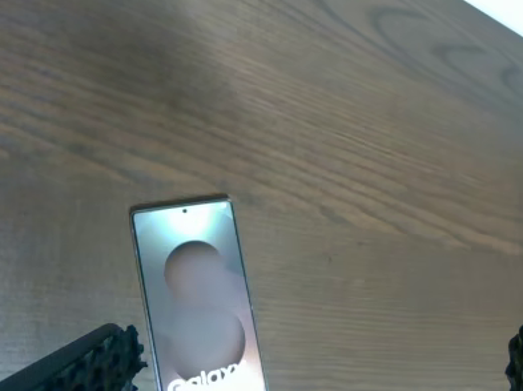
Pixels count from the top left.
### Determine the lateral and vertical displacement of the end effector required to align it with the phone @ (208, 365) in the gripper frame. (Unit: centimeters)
The in-plane displacement from the gripper axis to the phone @ (208, 365) amounts to 8.7 cm left and 18.0 cm down.

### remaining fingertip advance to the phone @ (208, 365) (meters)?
Estimated 0.161 m.

